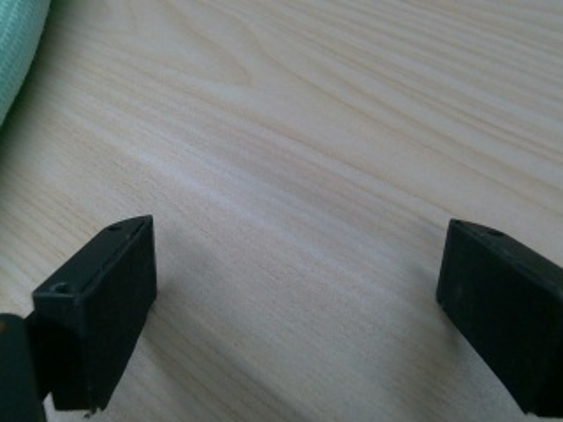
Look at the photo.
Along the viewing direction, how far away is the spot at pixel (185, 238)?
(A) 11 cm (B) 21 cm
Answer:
A
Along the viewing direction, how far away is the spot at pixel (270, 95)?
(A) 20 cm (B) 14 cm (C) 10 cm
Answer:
B
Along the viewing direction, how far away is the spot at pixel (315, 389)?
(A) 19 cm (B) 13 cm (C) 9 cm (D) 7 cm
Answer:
C
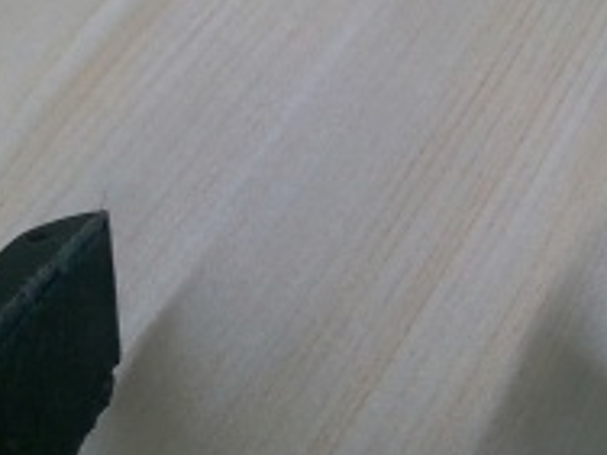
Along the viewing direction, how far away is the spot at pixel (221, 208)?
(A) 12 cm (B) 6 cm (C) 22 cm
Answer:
A
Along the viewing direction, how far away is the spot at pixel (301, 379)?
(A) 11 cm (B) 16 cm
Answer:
A
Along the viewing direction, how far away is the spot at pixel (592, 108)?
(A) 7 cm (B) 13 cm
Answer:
B
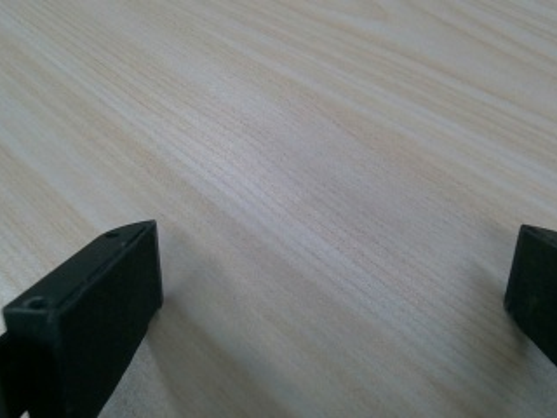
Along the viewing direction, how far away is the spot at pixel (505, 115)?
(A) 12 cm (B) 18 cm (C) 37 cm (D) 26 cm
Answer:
A
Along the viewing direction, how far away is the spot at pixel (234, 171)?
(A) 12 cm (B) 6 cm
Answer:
A
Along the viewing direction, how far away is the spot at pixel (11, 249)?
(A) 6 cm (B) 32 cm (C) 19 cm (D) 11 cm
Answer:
D
